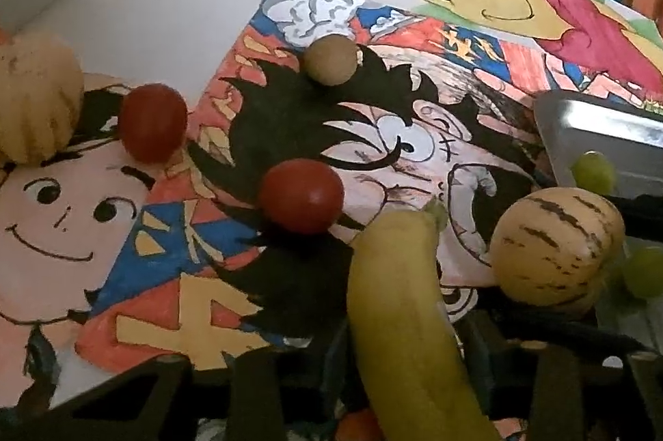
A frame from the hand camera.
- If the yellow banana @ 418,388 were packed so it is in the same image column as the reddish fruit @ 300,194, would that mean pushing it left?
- yes
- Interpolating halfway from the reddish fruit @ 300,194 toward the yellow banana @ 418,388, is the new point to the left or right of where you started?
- right
